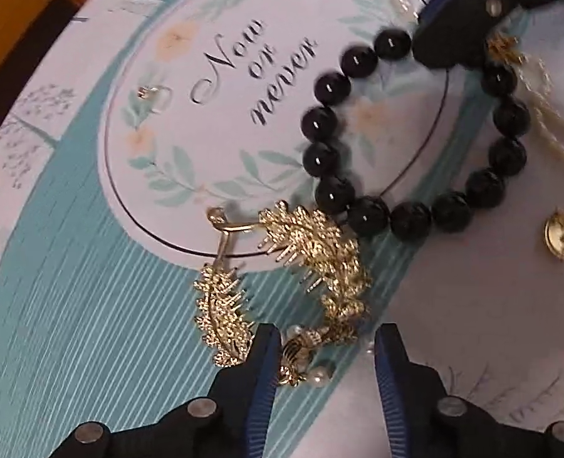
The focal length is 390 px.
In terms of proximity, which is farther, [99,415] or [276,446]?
[99,415]

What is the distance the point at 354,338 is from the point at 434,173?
0.07 meters

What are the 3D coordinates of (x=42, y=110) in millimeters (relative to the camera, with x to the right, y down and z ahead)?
(-194, -92, 253)

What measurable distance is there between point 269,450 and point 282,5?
223 millimetres

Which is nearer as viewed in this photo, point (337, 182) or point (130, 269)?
point (337, 182)

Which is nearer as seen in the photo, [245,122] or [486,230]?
[486,230]

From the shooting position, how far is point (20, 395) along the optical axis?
0.19 m

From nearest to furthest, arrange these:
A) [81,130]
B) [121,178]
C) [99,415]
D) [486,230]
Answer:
[486,230] → [99,415] → [121,178] → [81,130]

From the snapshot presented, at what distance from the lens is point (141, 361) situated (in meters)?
0.16

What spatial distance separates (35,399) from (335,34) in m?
0.27

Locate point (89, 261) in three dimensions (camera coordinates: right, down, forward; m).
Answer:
(-0.105, 0.017, 0.191)

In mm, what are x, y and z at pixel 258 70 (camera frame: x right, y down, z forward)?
(-13, -81, 185)

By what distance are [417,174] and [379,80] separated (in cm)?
5.0

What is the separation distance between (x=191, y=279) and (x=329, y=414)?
3.21 inches

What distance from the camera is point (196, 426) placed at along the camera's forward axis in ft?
0.23

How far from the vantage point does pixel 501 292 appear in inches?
4.79

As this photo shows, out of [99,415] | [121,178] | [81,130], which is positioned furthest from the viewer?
[81,130]

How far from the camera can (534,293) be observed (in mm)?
117

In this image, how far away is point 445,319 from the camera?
127 mm

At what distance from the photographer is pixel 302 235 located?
146mm

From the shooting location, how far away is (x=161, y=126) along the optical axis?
0.20m

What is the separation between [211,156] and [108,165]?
71 millimetres

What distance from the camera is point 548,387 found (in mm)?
106
